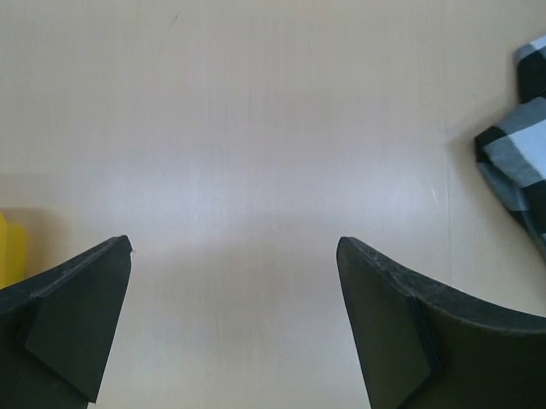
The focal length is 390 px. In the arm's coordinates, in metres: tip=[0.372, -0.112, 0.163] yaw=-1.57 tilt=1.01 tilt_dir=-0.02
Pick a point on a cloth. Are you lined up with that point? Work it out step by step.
Cloth: at (519, 150)
Spot straight below the gripper: (234, 246)
Error right in the image ≈ 0.197 m
Error up in the image ≈ 0.065 m
Image right, in the arm's axes = (cos(yaw), sin(yaw)) = (cos(-1.57), sin(-1.57)) = (0.001, -1.000)
Image up, in the arm's axes = (-sin(yaw), cos(yaw)) = (1.000, 0.001)
Move = error right * image right + error up * image up = 0.197 * (0.001, -1.000) + 0.065 * (1.000, 0.001) = (0.065, -0.197) m
Target = tip + move = (0.372, -0.112) + (0.065, -0.197) = (0.437, -0.309) m
Distance to move = sqrt(0.065^2 + (-0.197)^2) = 0.207 m
Lined up (within 0.02 m)? 0.207 >= 0.02, so no
